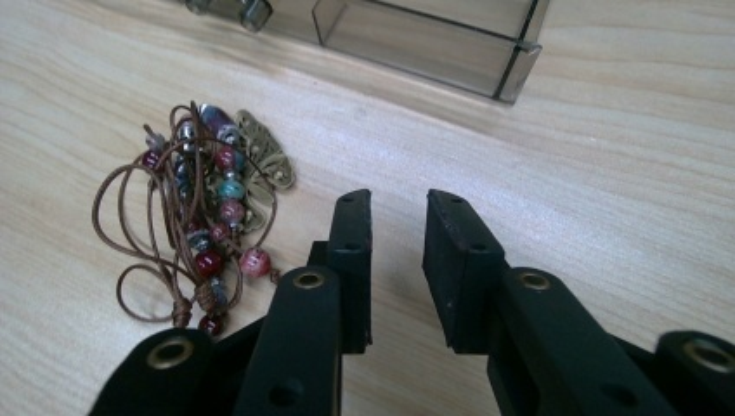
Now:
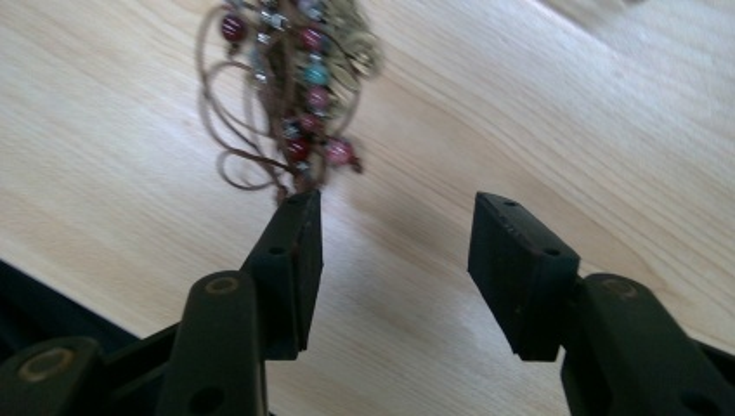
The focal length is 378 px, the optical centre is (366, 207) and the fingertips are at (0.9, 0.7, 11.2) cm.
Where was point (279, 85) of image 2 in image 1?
[187, 191]
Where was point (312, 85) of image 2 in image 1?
[226, 199]
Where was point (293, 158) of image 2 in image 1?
[203, 275]
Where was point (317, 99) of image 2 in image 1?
[230, 211]
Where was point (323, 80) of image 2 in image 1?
[237, 194]
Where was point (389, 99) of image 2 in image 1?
[305, 209]
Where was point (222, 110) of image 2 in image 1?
[131, 234]
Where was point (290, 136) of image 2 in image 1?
[200, 248]
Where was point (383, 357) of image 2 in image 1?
out of view
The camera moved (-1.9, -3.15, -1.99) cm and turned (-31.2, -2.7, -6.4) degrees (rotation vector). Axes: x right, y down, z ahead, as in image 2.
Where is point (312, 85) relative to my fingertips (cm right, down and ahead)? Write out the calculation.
Match in image 1: (226, 199)
Lens distortion: small
Corrected for the turn = (226, 199) rotated by (31.2, 2.7, 6.4) degrees = (236, -49)
Disparity in y = -49 - 85 = -134 px
Pixels from centre = -49 - 207 = -256 px
Depth = (focal length × move down - pixels from centre × move ahead) / disparity = (378 × (-3.15) - (-256) × (-1.99)) / (-134) = (-1190.7 - 509.44) / (-134) = -1700.14 / (-134) = 12.7 cm
Right of the camera = (x - centre x) × depth / focal length = (312 - 366) × 12.7 / 378 = -1.8 cm
Down from the camera = (y - centre y) × depth / focal length = (85 - 207) × 12.7 / 378 = -4.1 cm
Offset = (right, down, depth) - fingertips = (-1.8, -4.1, 12.7) - (0.9, 0.7, 11.2) = (-2.7, -4.8, 1.5) cm
Between the fingers? no
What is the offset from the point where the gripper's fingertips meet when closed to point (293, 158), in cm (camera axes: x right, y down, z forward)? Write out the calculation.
Match in image 1: (203, 275)
Lens distortion: small
Corrected for the turn = (203, 275) rotated by (31.2, 2.7, 6.4) degrees = (219, 44)
Disparity in y = 44 - 158 = -114 px
Pixels from centre = 44 - 207 = -163 px
Depth = (focal length × move down - pixels from centre × move ahead) / disparity = (378 × (-3.15) - (-163) × (-1.99)) / (-114) = (-1190.7 - 324.37) / (-114) = -1515.07 / (-114) = 13.3 cm
Right of the camera = (x - centre x) × depth / focal length = (293 - 366) × 13.3 / 378 = -2.6 cm
Down from the camera = (y - centre y) × depth / focal length = (158 - 207) × 13.3 / 378 = -1.7 cm
Offset = (right, down, depth) - fingertips = (-2.6, -1.7, 13.3) - (0.9, 0.7, 11.2) = (-3.5, -2.4, 2.1) cm
Between the fingers? no
